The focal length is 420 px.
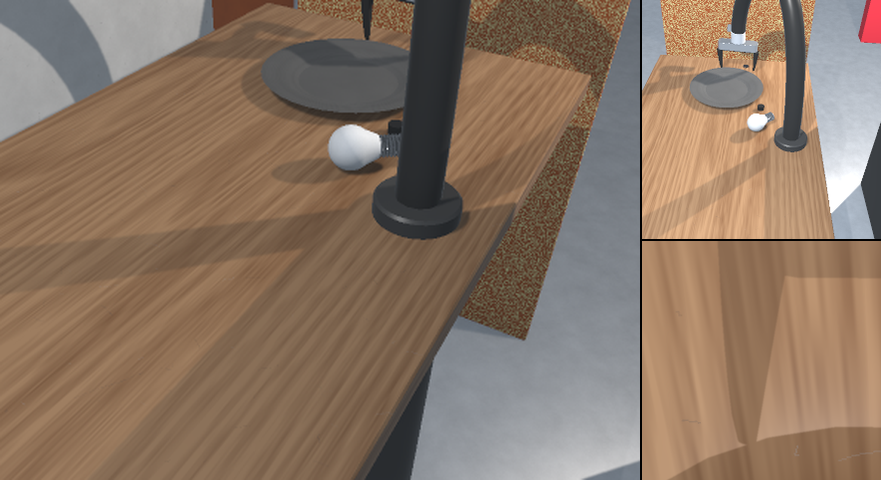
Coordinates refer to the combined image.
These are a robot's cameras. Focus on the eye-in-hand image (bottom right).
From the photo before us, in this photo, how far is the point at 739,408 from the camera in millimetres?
131

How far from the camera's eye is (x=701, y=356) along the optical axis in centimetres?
12.9

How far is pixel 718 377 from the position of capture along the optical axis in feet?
0.426

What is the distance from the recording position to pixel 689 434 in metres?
0.137

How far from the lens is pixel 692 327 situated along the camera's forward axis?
0.128 m

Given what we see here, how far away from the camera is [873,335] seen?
11.5cm
